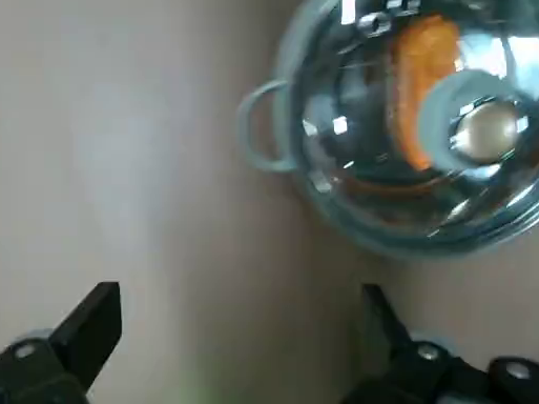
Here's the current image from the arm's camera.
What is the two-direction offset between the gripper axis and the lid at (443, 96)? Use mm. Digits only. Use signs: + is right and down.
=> 120, -76
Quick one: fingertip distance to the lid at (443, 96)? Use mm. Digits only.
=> 183
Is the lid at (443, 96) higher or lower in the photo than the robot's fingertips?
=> higher
